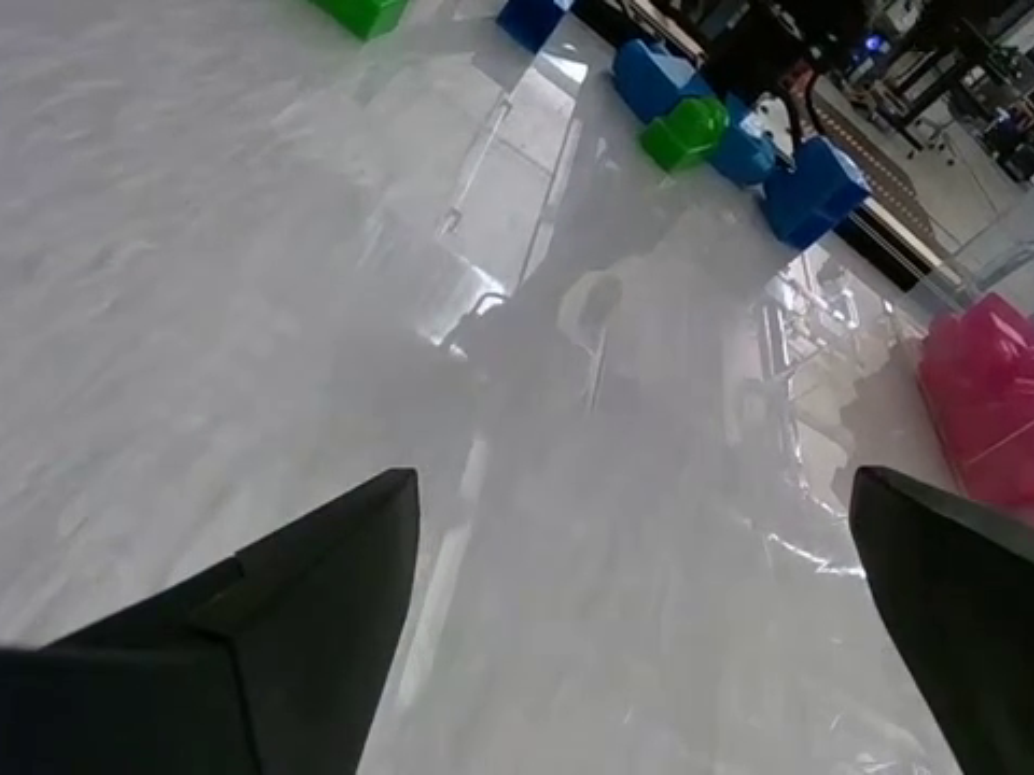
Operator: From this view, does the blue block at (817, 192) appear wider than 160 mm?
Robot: No
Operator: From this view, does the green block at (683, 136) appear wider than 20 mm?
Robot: Yes
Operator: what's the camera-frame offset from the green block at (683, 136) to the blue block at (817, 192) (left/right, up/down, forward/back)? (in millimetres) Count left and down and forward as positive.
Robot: (-97, +27, +31)
